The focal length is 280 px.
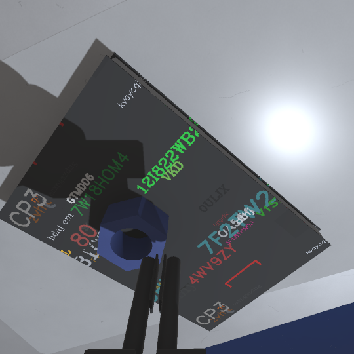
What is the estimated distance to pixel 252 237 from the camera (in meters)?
0.19

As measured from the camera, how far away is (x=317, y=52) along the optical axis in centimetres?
14.8

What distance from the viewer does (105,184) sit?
171 mm

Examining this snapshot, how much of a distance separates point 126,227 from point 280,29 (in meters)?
0.14

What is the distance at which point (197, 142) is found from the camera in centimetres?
15.6

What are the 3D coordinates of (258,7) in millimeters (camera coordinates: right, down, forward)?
(42, -87, 140)

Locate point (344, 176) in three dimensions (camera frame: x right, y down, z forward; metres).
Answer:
(0.115, -0.001, 0.183)

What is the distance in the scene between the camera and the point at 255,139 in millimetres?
173

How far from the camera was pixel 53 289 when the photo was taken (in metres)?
0.24

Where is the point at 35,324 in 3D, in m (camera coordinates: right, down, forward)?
(-0.131, 0.136, 0.266)

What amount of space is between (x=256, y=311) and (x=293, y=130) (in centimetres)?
17.4

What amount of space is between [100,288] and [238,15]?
22.7 cm

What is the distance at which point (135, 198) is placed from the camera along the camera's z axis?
0.568 ft

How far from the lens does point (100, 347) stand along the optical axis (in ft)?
0.93

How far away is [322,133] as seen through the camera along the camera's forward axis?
169 mm

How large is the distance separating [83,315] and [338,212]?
0.770 feet
